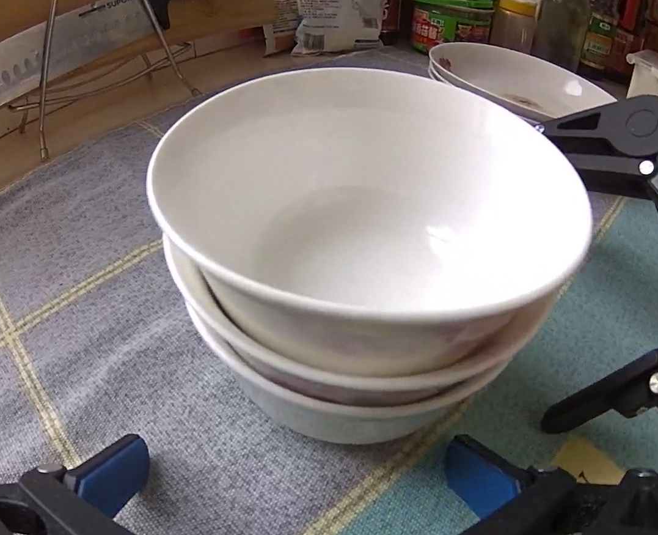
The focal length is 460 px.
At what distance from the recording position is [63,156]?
0.962 ft

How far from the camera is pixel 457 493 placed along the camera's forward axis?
4.87 inches

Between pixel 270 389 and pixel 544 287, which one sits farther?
pixel 270 389

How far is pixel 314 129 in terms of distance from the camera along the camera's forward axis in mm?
151

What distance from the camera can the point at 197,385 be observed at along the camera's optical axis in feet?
0.523

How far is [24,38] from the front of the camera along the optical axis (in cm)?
25.1

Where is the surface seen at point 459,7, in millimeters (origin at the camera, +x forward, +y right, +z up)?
(443, 150, 300)

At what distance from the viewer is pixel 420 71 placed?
1.456 feet

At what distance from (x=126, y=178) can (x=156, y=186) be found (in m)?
0.190

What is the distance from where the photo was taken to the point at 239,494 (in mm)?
131

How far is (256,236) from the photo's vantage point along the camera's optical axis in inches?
5.65

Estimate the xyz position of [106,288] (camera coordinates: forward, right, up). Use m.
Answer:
(0.196, -0.104, -0.007)

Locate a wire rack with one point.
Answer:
[107,37]

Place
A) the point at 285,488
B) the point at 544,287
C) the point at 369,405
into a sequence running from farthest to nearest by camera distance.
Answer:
the point at 285,488 > the point at 369,405 > the point at 544,287

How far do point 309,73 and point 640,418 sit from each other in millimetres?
189

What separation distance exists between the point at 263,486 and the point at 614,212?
0.287 meters

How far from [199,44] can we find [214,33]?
11.8 cm

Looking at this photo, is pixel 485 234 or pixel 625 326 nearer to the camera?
pixel 485 234
